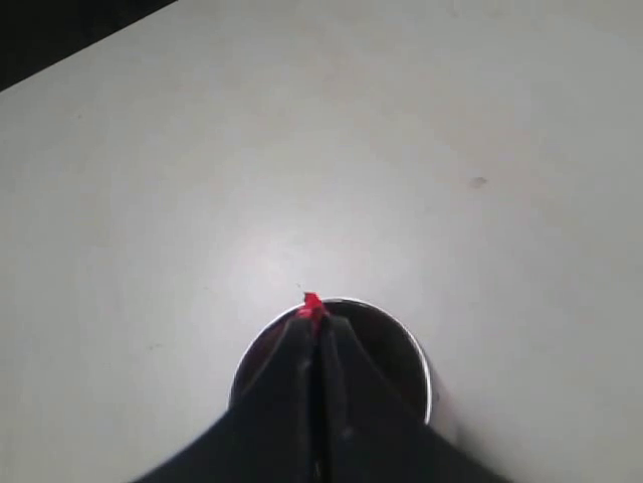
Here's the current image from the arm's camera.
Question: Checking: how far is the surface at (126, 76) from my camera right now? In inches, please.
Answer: Approximately 19.0 in

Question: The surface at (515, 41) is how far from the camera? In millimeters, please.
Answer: Approximately 354 mm

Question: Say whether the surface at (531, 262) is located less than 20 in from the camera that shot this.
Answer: Yes

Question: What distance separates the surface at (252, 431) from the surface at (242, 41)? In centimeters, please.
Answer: Approximately 44.1 cm

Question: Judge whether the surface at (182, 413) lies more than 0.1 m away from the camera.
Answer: Yes

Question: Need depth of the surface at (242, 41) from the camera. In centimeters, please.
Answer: Approximately 46.1 cm

